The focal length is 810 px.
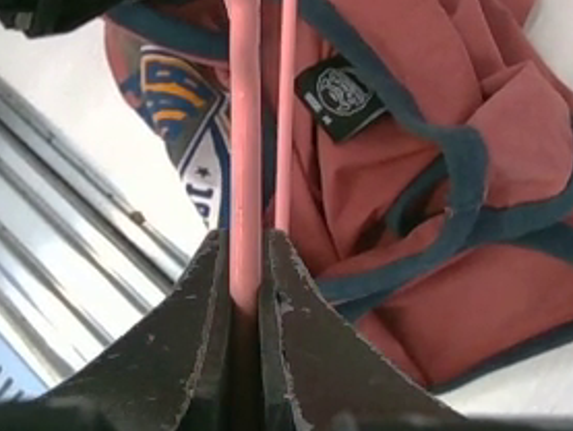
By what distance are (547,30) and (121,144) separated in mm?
256

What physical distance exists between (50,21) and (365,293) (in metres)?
0.172

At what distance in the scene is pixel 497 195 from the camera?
331mm

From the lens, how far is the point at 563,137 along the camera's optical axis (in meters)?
0.328

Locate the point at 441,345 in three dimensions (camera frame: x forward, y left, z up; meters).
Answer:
(0.413, -0.077, -0.063)

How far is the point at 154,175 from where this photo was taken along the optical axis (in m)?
0.486

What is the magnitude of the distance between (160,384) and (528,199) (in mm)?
272

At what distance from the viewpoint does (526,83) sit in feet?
1.111

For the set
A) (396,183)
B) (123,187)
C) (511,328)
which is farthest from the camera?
(123,187)

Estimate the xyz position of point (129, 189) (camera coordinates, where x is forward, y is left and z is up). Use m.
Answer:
(0.491, 0.095, 0.016)

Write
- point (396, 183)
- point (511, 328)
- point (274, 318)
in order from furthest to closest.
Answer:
point (511, 328) → point (396, 183) → point (274, 318)

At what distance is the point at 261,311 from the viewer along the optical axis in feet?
0.342

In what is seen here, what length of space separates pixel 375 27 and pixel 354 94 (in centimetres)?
3.3

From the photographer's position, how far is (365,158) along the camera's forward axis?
0.368 meters

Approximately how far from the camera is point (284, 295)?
109 millimetres

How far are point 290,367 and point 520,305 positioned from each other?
325 millimetres

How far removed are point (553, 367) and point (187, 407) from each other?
0.368 metres

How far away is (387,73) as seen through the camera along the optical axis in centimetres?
36.5

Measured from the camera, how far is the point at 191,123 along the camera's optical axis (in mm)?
405

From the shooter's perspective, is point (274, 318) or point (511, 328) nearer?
point (274, 318)

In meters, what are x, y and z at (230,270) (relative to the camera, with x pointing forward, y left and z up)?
(0.120, 0.008, -0.008)

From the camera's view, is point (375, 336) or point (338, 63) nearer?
point (338, 63)
